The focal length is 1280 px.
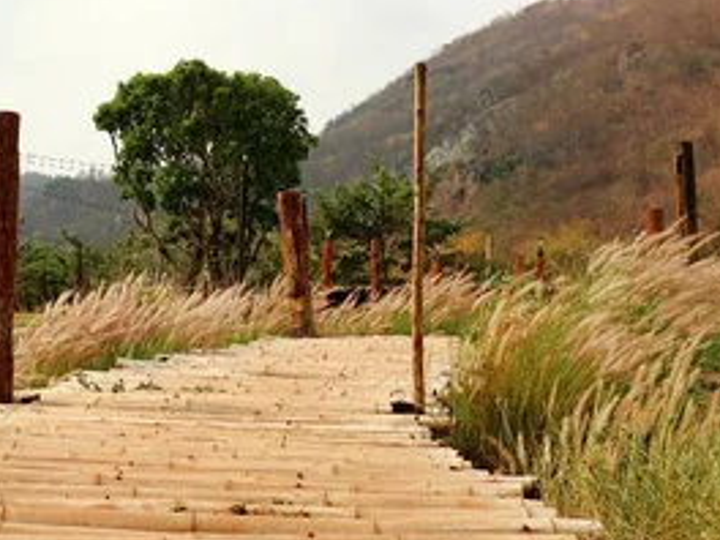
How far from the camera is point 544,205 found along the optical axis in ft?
163

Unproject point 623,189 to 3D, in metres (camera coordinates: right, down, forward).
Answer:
(9.68, -3.01, 48.05)

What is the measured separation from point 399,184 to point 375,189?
0.54 metres

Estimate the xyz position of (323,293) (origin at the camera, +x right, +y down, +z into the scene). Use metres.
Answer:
(-0.45, 0.28, 15.60)

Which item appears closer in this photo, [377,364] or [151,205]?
[377,364]

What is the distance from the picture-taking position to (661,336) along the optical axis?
644 centimetres

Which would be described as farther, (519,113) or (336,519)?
(519,113)

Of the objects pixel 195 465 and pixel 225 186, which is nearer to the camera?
pixel 195 465

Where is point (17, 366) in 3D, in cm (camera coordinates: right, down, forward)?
(-211, 60, 783)

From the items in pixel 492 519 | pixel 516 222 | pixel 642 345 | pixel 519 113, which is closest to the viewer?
pixel 492 519

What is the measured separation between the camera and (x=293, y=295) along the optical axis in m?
12.9

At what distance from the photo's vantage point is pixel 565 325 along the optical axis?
622 centimetres

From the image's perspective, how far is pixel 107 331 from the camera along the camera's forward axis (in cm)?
862

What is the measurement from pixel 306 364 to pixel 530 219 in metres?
40.5

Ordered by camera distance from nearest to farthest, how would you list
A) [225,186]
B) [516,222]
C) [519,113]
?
[225,186] → [516,222] → [519,113]

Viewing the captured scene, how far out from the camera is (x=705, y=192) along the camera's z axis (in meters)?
42.2

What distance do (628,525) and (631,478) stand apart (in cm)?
19

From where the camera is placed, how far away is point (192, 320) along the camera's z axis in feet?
33.5

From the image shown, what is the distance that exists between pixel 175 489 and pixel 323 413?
6.68ft

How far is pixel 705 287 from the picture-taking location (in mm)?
6902

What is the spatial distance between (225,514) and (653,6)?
74.7 m

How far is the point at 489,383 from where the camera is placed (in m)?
5.84

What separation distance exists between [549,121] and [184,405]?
55.2 metres
